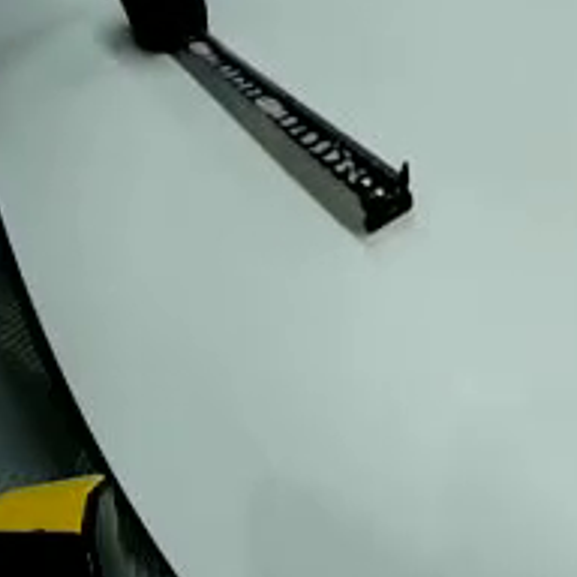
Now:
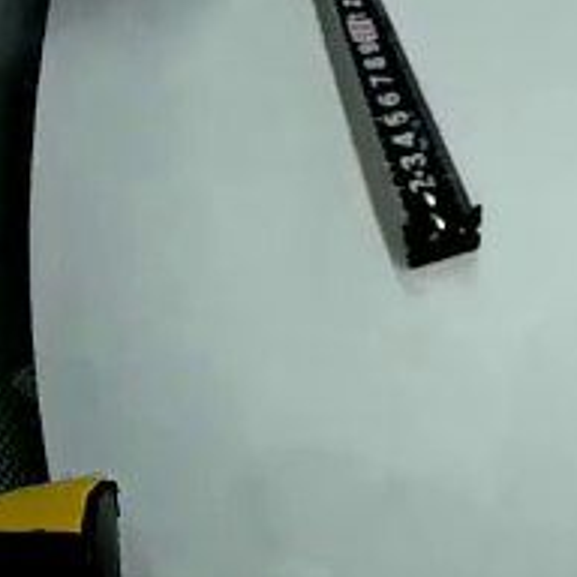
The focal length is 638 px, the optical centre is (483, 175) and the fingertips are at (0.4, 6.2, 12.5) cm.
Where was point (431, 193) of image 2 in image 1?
[365, 178]
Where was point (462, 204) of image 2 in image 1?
[390, 173]
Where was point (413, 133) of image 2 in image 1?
[336, 150]
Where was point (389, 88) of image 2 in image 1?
[306, 132]
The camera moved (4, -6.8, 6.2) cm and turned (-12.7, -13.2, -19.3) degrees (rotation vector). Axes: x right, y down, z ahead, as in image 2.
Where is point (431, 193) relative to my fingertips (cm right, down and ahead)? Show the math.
Same point in image 1: (365, 178)
Lens distortion: small
Corrected for the turn = (365, 178) rotated by (12.7, 13.2, 19.3) degrees = (540, 22)
Disparity in y = 22 − 193 = -171 px
Pixels from centre = 22 − 175 = -153 px
Depth = (focal length × move down − pixels from centre × move ahead) / disparity = (638 × (-6.8) − (-153) × 6.2) / (-171) = (-4338.4 − (-948.6)) / (-171) = -3389.8 / (-171) = 19.8 cm
Right of the camera = (x − centre x) × depth / focal length = (431 − 483) × 19.8 / 638 = -1.6 cm
Down from the camera = (y − centre y) × depth / focal length = (193 − 175) × 19.8 / 638 = 0.6 cm
Offset = (right, down, depth) − fingertips = (-1.6, 0.6, 19.8) − (0.4, 6.2, 12.5) = (-2.0, -5.6, 7.3) cm
If I closed now, would that point be between the fingertips? no
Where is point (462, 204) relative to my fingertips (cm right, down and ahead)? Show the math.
Same point in image 1: (390, 173)
Lens distortion: small
Corrected for the turn = (390, 173) rotated by (12.7, 13.2, 19.3) degrees = (565, 25)
Disparity in y = 25 − 204 = -179 px
Pixels from centre = 25 − 175 = -150 px
Depth = (focal length × move down − pixels from centre × move ahead) / disparity = (638 × (-6.8) − (-150) × 6.2) / (-179) = (-4338.4 − (-930)) / (-179) = -3408.4 / (-179) = 19.0 cm
Right of the camera = (x − centre x) × depth / focal length = (462 − 483) × 19.0 / 638 = -0.6 cm
Down from the camera = (y − centre y) × depth / focal length = (204 − 175) × 19.0 / 638 = 0.9 cm
Offset = (right, down, depth) − fingertips = (-0.6, 0.9, 19.0) − (0.4, 6.2, 12.5) = (-1.0, -5.3, 6.5) cm
If I closed now, would that point be between the fingertips? no
